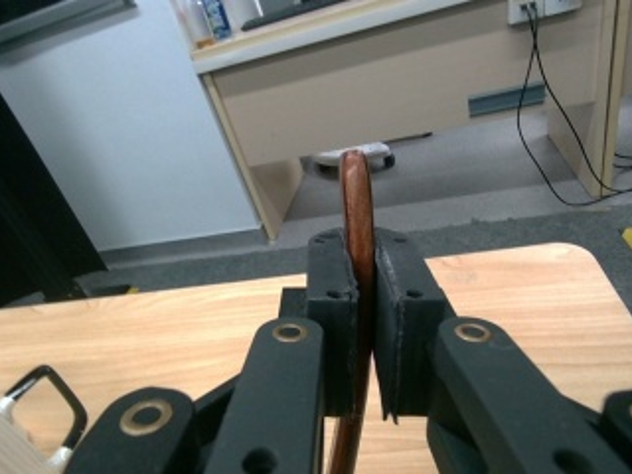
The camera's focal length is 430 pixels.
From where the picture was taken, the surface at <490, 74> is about 1.2 m away.
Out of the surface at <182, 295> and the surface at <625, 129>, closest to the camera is the surface at <182, 295>.
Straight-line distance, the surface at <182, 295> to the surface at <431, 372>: 0.4 m.
